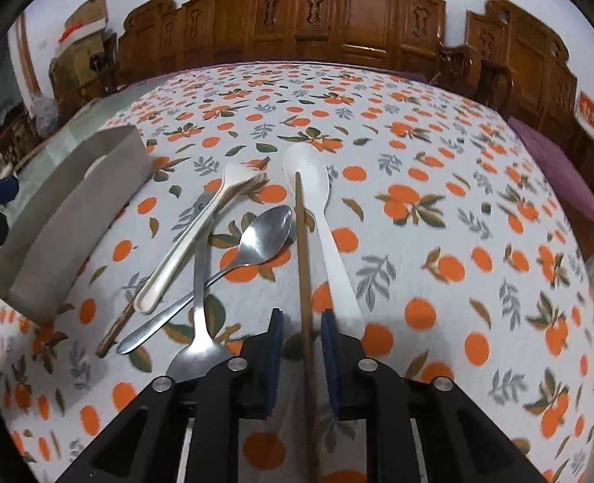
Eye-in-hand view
Q: I'd like the distance from the camera to the long white plastic spoon at pixel x=324, y=226. Reply in plain English.
A: It's 16.6 centimeters away.
Q: In terms of distance to the camera, which is greater: the cream spoon handle at pixel x=182, y=247 or the surface at x=224, y=130? Reply in plain English.
A: I think the surface at x=224, y=130.
Q: In terms of depth, which comes first from the camera: the surface at x=282, y=299 or the counter at pixel x=444, y=154? Reply in plain English.
A: Closer: the surface at x=282, y=299
Q: is the surface at x=194, y=100 behind the surface at x=332, y=269 depth-wise
A: Yes
Q: which is nearer, the surface at x=140, y=85 or the surface at x=295, y=212
Reply in plain English.
A: Going with the surface at x=295, y=212.
